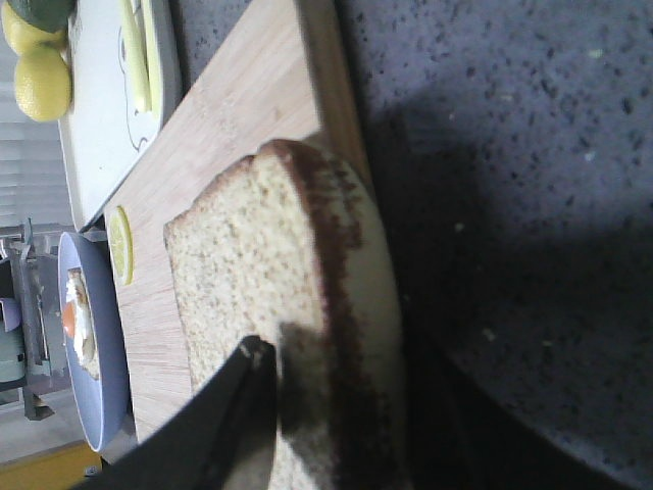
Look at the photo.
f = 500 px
is the spot at [460, 196] behind the spot at [576, 427] depth-wise Yes
Next, the distance between the spot at [421, 425] and the spot at [576, 427]. Roughly 5.0 cm
Tell me if the spot at [556, 340] is farther away than the spot at [262, 382]. Yes
How much extra distance from the camera does the spot at [120, 267] have compared with the spot at [340, 74]? Roughly 21.8 cm
How much distance separates the camera from the spot at [421, 425]? Roughly 8.5 cm
The spot at [556, 340] and the spot at [120, 267]: distance? Roughly 33.1 cm
